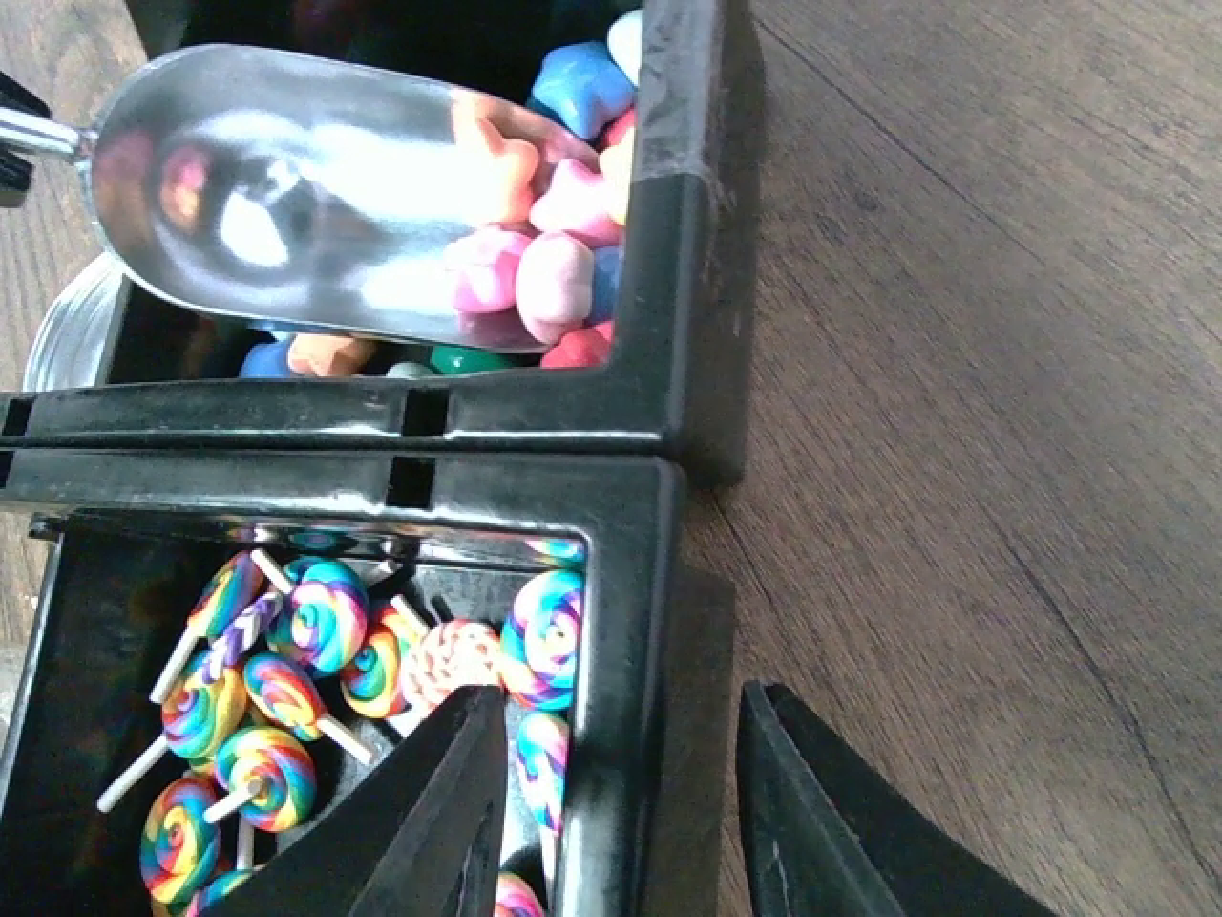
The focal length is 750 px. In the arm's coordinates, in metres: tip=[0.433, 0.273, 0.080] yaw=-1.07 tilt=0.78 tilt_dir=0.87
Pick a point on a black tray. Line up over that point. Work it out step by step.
Black tray: at (669, 396)
Where the gripper would land: (619, 727)
Error right in the image ~ 0.012 m
Error up in the image ~ 0.038 m
Image right, in the arm's axes = (cos(yaw), sin(yaw)) = (cos(-1.07), sin(-1.07)) = (0.480, -0.877)
Image up, in the arm's axes = (-sin(yaw), cos(yaw)) = (0.877, 0.480)
Move = error right * image right + error up * image up = 0.012 * (0.480, -0.877) + 0.038 * (0.877, 0.480) = (0.039, 0.008) m
New position = tip + move = (0.433, 0.273) + (0.039, 0.008) = (0.472, 0.281) m
Length of the move = sqrt(0.039**2 + 0.008**2) = 0.040 m
Lined up already (within 0.02 m)? 0.040 >= 0.02, so no
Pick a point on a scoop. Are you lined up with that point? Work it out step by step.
Scoop: at (281, 190)
Where the gripper would land: (619, 727)
Error right in the image ~ -0.080 m
Error up in the image ~ 0.105 m
Image right, in the arm's axes = (cos(yaw), sin(yaw)) = (cos(-1.07), sin(-1.07)) = (0.480, -0.877)
Image up, in the arm's axes = (-sin(yaw), cos(yaw)) = (0.877, 0.480)
Move = error right * image right + error up * image up = -0.080 * (0.480, -0.877) + 0.105 * (0.877, 0.480) = (0.054, 0.121) m
New position = tip + move = (0.433, 0.273) + (0.054, 0.121) = (0.487, 0.394) m
Length of the move = sqrt(0.054**2 + 0.121**2) = 0.133 m
Lined up (within 0.02 m)? 0.133 >= 0.02, so no
